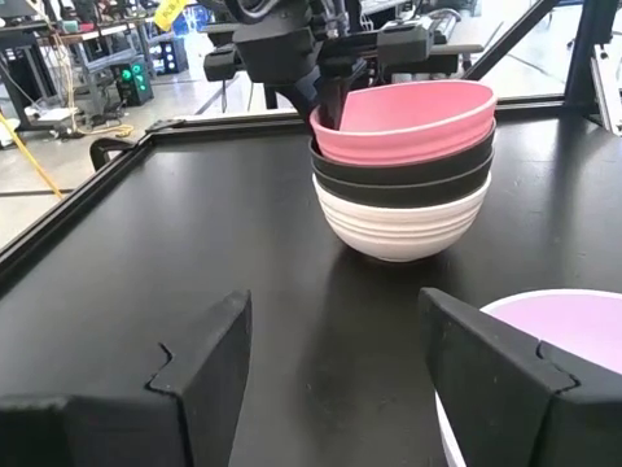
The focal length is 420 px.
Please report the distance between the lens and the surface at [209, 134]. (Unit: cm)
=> 74.4 centimetres
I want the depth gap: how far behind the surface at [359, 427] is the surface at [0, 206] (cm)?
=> 235.1 centimetres
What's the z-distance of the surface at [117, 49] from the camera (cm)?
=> 450.3 centimetres
